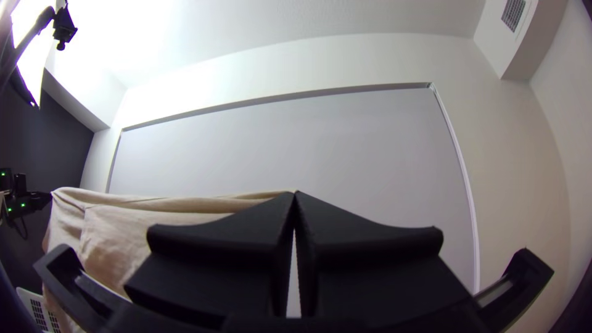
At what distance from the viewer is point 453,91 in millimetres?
812

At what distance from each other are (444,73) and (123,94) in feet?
7.33

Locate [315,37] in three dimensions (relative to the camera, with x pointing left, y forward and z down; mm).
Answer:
(-108, 1107, -596)

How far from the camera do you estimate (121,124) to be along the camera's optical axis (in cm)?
109.7

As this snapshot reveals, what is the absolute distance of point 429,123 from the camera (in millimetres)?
766

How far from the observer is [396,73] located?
89.6 centimetres

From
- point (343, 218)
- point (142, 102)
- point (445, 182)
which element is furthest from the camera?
point (142, 102)

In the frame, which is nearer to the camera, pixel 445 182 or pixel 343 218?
pixel 343 218

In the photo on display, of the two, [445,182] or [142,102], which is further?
[142,102]

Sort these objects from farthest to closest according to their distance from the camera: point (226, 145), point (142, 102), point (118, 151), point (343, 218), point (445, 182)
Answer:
1. point (142, 102)
2. point (118, 151)
3. point (226, 145)
4. point (445, 182)
5. point (343, 218)

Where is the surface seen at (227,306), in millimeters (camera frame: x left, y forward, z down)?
(12, 27, 28)

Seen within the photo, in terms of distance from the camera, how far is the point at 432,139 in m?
0.73

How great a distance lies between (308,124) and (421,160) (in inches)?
18.62

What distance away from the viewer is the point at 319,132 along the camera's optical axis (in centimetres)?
82.8

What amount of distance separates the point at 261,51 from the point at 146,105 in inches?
32.71

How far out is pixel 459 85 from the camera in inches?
32.34

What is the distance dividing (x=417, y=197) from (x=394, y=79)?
542mm

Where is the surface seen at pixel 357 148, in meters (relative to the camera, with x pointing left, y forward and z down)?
(-0.227, 0.771, 0.028)

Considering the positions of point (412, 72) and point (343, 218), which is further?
point (412, 72)

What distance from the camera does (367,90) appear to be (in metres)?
0.89

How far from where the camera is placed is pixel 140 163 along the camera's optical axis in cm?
91.6

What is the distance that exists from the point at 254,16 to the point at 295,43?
0.904 ft

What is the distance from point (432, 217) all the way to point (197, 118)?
1119 mm
